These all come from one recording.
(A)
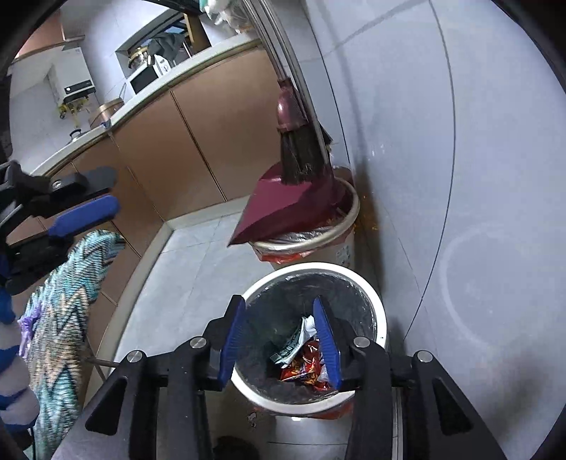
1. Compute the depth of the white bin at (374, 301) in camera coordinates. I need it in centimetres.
28.4 cm or so.
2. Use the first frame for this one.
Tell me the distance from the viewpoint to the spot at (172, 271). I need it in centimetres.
Approximately 95.5 cm.
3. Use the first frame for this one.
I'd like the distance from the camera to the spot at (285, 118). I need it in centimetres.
Estimated at 29.6 cm.
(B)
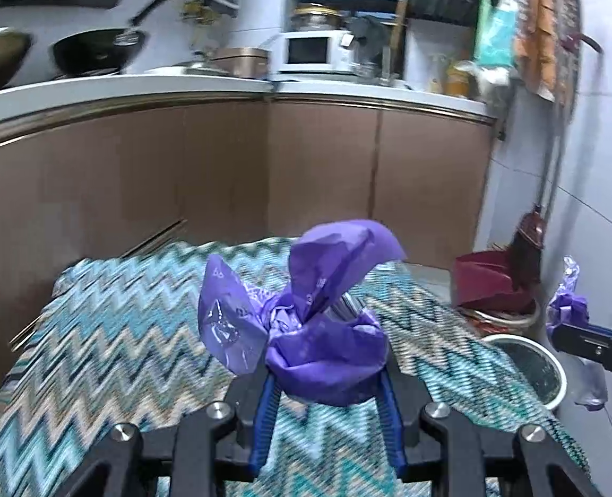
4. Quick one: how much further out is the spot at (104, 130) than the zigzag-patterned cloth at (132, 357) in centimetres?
By about 18.6 cm.
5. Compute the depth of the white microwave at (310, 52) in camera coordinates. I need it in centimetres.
156.4 cm, roughly.
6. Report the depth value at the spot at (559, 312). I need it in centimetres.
Roughly 17.1 cm from the viewpoint.
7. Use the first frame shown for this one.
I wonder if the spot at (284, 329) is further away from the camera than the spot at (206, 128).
no
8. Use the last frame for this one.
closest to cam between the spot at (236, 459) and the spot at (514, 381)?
The nearer one is the spot at (236, 459).
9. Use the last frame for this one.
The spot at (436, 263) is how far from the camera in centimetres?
Estimated at 132.5 cm.
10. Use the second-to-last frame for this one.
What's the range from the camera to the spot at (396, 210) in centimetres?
Close to 28.9 cm.
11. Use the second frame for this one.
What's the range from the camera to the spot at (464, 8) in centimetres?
Maybe 104.7 cm.
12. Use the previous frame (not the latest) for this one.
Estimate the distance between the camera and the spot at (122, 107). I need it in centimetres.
Around 68.2 cm.
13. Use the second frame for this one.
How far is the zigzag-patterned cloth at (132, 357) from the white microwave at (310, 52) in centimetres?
Straight line: 174.3 cm.
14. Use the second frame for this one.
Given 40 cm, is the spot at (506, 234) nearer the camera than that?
no
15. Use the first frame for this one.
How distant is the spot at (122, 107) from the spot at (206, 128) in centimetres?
Best guess: 49.5 cm.
